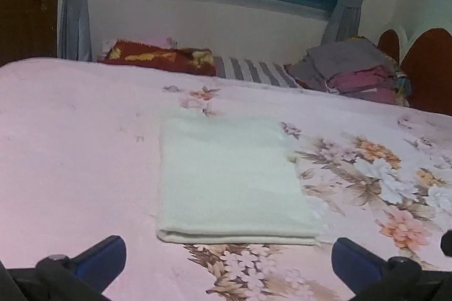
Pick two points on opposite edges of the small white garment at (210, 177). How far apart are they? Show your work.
Physical size ≈ 17.1 cm
Edge pixels: (160, 176), (297, 179)
Size in the image = √((297 − 160)² + (179 − 176)²) = 137 px
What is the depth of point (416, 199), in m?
0.460
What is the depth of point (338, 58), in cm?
171.8
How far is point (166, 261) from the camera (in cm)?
28.0
